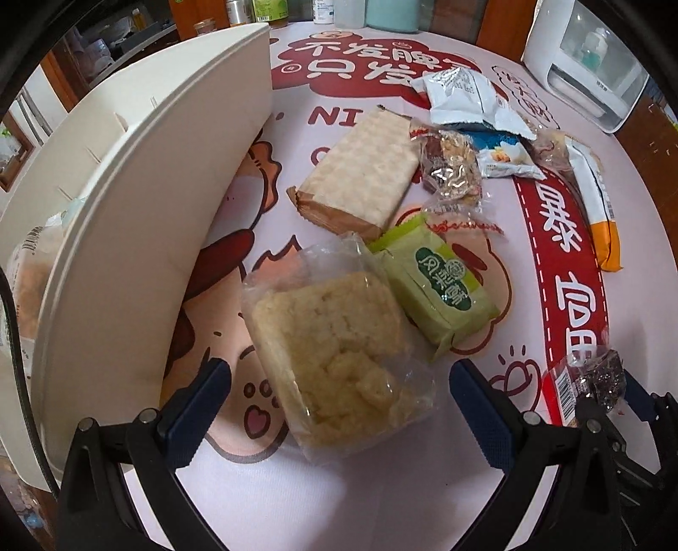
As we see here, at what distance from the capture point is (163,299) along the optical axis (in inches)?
4.25

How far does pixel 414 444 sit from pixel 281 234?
134mm

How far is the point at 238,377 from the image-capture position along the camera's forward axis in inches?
4.70

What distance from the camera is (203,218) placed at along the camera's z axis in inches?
5.22

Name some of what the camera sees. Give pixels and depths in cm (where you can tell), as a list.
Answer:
- green pack (441, 288): 11.7 cm
- white divided organizer box (140, 237): 8.3 cm
- clear-wrapped pale rice cake (339, 356)
- tan cracker pack (360, 178): 14.4 cm

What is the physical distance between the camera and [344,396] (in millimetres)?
90

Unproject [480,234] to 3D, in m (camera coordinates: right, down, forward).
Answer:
(0.092, -0.034, 0.147)

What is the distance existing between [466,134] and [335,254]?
0.153 meters

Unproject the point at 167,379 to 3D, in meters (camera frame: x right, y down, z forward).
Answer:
(-0.095, 0.052, 0.116)

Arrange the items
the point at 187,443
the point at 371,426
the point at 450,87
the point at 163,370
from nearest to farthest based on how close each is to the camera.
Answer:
the point at 187,443, the point at 371,426, the point at 163,370, the point at 450,87

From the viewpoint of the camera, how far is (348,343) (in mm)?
97

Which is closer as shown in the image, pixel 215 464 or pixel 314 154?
pixel 215 464

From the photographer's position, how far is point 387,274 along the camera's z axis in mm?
122

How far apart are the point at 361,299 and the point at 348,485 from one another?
0.092 m

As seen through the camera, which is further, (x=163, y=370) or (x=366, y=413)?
(x=163, y=370)

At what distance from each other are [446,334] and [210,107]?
164mm

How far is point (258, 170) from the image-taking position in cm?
16.5

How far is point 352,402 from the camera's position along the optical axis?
90 mm
